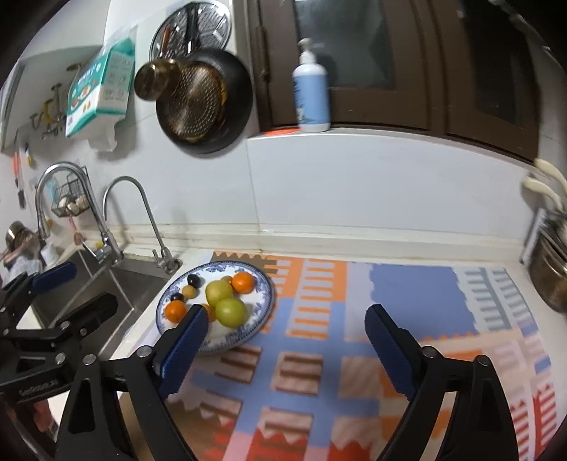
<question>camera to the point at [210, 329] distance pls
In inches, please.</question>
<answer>12.3 in.</answer>
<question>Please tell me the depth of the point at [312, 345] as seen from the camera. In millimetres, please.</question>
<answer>283 mm.</answer>
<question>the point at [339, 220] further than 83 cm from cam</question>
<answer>No.</answer>
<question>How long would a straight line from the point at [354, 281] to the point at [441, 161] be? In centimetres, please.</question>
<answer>28.4 cm.</answer>
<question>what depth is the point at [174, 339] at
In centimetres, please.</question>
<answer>7.7 cm.</answer>
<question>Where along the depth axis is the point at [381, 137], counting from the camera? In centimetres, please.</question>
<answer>32.0 cm.</answer>
